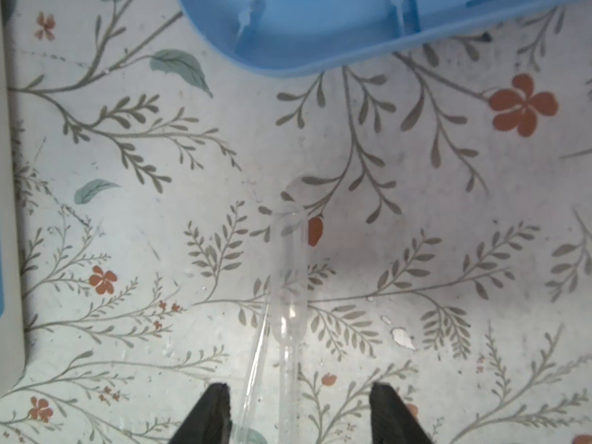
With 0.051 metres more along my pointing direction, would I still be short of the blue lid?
Yes.
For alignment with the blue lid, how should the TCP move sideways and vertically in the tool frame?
You'd go 0.001 metres right and 0.099 metres up.
